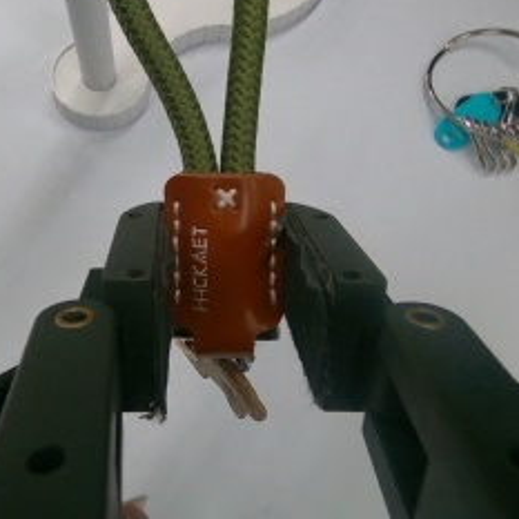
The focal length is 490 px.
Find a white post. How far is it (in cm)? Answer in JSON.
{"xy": [94, 50], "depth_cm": 25.9}
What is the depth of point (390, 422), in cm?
7.7
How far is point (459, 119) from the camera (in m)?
0.298
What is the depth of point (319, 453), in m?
0.248
